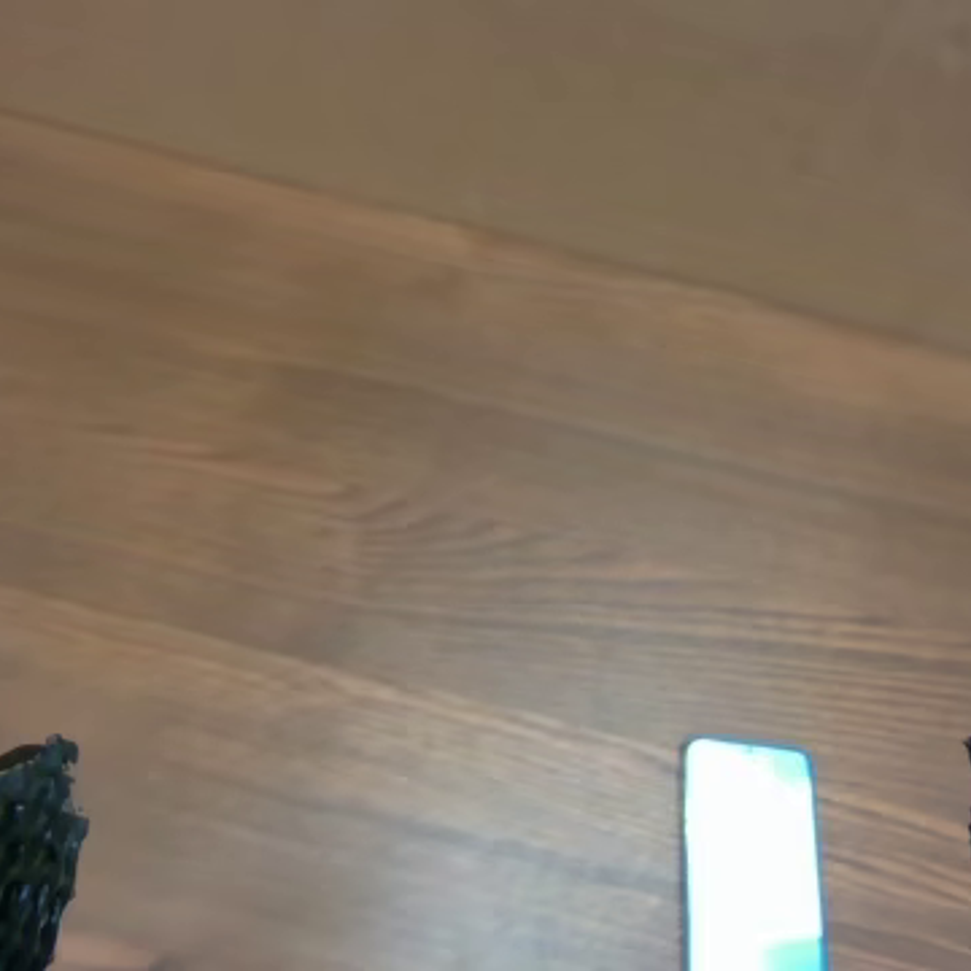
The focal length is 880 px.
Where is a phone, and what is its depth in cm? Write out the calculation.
Position in the image: (753, 888)
Edge pixels: (683, 855), (818, 852)
Size in pixels = √((818 - 683)² + (855 - 852)²) = 135 px
Physical size ≈ 7.9 cm
Distance from the camera = focal length × physical size / size in pixels = 880 × 7.9 / 135 = 51.5 cm
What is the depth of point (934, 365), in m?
0.70
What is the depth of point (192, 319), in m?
0.62
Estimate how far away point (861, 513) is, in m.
0.62
